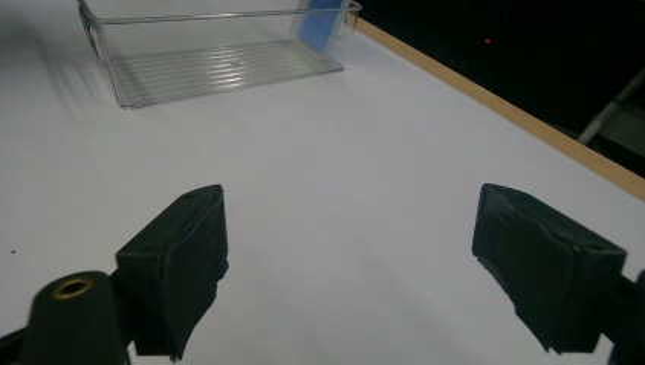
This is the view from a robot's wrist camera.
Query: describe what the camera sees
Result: Two dark gripper fingers are held open over a white tabletop, with a clear plastic bin at the back that has something blue at its right end.
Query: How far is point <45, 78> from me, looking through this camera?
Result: around 293 mm
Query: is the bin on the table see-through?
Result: Yes, the bin is clear.
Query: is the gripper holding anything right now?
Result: No, it's empty.
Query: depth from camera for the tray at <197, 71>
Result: around 344 mm
